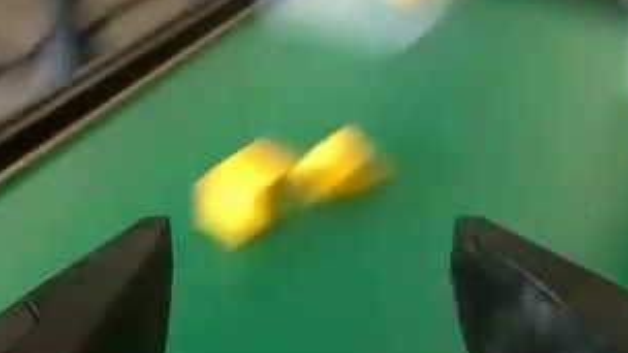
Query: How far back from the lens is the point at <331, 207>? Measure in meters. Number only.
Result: 0.368
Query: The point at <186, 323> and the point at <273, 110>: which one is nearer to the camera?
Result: point at <186, 323>
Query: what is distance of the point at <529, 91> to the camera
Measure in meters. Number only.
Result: 0.477
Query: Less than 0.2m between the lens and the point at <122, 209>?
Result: No.
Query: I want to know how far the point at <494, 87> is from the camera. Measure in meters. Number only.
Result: 0.479
